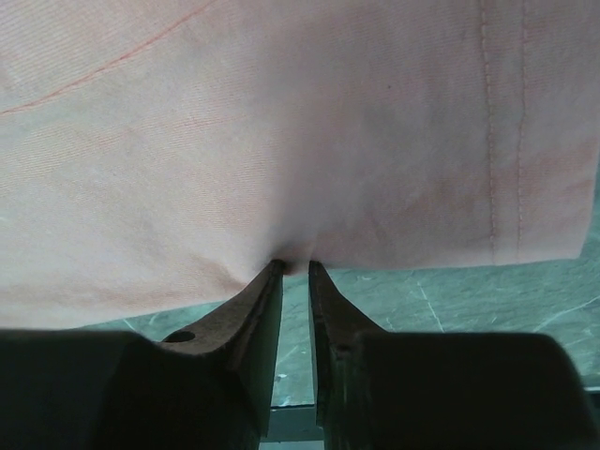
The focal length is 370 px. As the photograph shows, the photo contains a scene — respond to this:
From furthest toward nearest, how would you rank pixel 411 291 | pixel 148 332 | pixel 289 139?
pixel 148 332, pixel 411 291, pixel 289 139

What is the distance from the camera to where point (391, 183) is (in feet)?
0.37

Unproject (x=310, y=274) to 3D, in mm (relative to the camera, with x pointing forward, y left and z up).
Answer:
(129, -1, -18)

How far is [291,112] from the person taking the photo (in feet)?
0.32

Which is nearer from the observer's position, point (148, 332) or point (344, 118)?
point (344, 118)

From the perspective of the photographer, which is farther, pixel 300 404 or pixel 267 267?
pixel 300 404

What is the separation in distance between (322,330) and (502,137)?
72mm

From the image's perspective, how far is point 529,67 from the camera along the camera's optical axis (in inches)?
3.37

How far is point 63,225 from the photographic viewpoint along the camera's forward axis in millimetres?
134

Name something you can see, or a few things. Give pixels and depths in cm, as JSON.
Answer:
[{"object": "puckered hem", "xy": [281, 122], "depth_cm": 9.9}]

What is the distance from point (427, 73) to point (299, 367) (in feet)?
0.68

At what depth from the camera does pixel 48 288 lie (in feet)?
0.53

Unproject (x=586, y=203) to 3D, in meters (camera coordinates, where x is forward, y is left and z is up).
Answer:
(0.117, -0.090, 0.006)

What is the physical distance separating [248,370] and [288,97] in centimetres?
6.5

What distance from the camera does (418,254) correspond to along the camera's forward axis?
0.14 meters

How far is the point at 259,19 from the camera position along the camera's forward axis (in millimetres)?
80

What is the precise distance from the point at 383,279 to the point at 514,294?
0.06 meters

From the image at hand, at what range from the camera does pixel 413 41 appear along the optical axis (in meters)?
0.08
